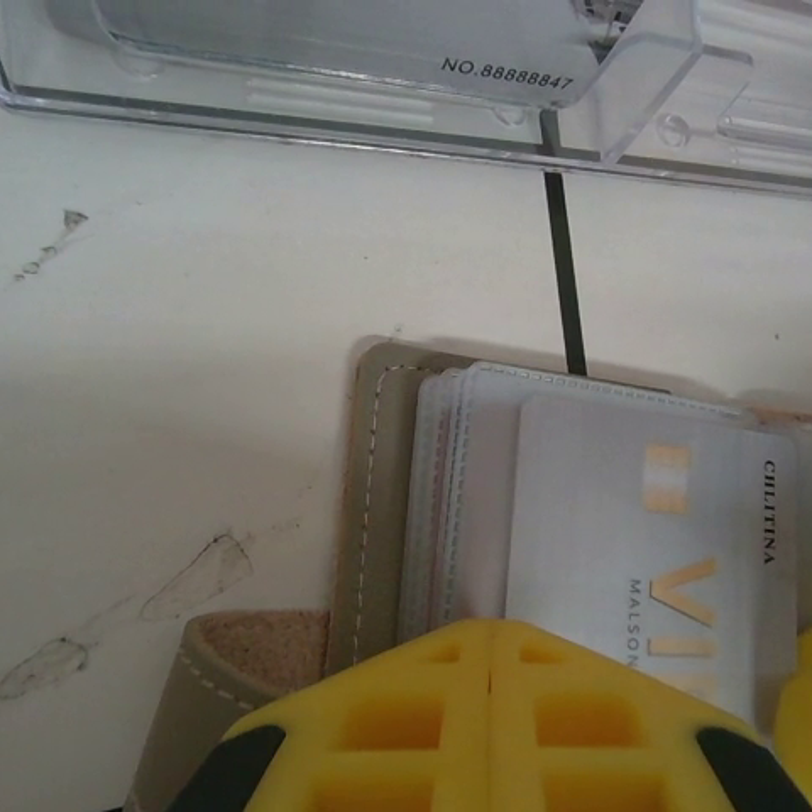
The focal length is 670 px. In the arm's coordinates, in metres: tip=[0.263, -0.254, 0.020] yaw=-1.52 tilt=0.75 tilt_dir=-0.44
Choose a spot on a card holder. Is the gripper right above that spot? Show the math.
Card holder: at (376, 491)
Going straight down, the gripper lands at: (455, 640)
Gap right in the picture ≈ -0.015 m
Gap up in the picture ≈ 0.024 m
Picture right, in the arm's axes = (cos(yaw), sin(yaw)) = (cos(-1.52), sin(-1.52)) = (0.051, -0.999)
Picture up, in the arm's axes = (-sin(yaw), cos(yaw)) = (0.999, 0.051)
Move = gap right × picture right + gap up × picture up = -0.015 × (0.051, -0.999) + 0.024 × (0.999, 0.051) = (0.023, 0.016) m
Goal = tip + move = (0.263, -0.254) + (0.023, 0.016) = (0.286, -0.238) m
Distance to move = √(0.023² + 0.016²) = 0.028 m
Lined up (within 0.02 m)? 0.028 ≥ 0.02, so no
